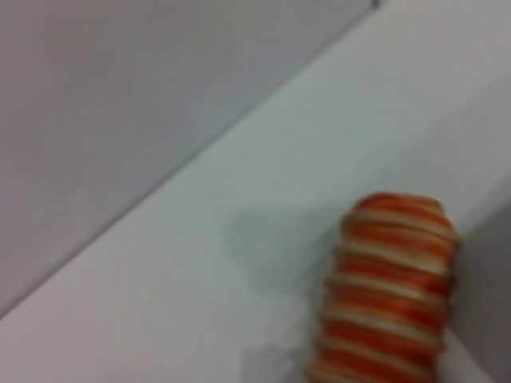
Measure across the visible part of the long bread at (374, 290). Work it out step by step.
True span: about 5.8 cm
Opposite edges: (326, 282), (450, 305)
Span in pixels = sqrt((450 - 326)^2 + (305 - 282)^2) = 126 px
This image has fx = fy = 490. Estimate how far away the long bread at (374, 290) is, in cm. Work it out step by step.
Distance = focal length * true span / span in pixels = 490 * 5.8 / 126 = 22.6 cm
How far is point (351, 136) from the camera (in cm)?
31.4
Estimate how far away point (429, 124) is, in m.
0.302
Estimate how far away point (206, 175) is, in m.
0.332
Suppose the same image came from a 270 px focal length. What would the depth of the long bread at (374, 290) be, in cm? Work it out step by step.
Distance = focal length * true span / span in pixels = 270 * 5.8 / 126 = 12.4 cm
